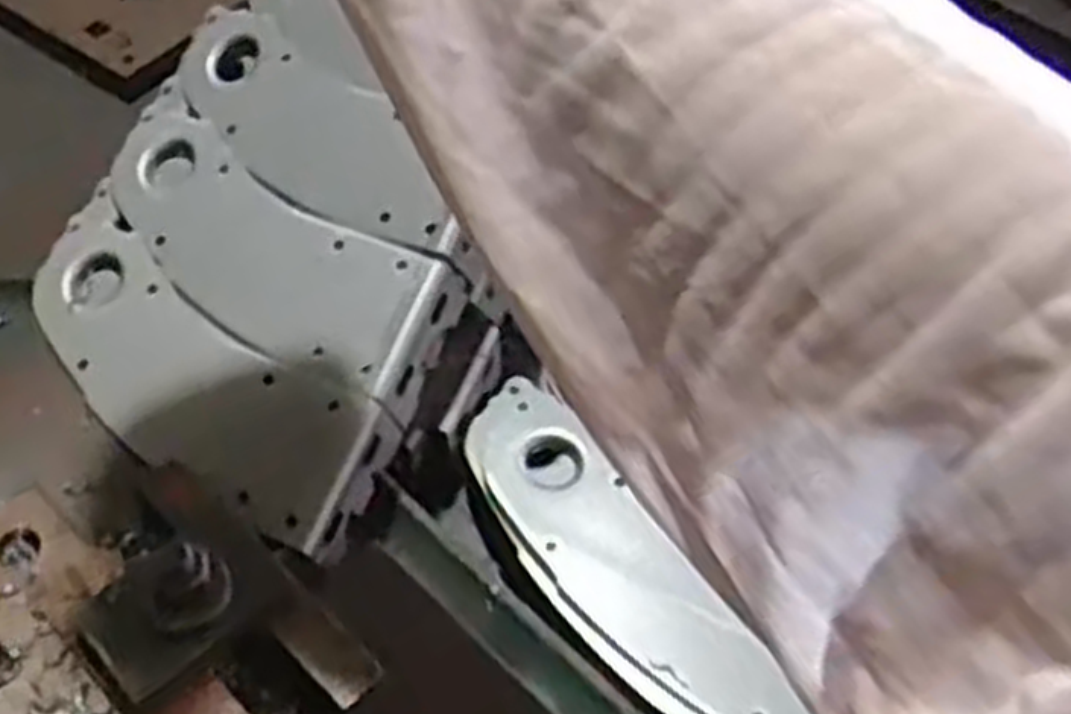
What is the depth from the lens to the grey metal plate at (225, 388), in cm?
49.0
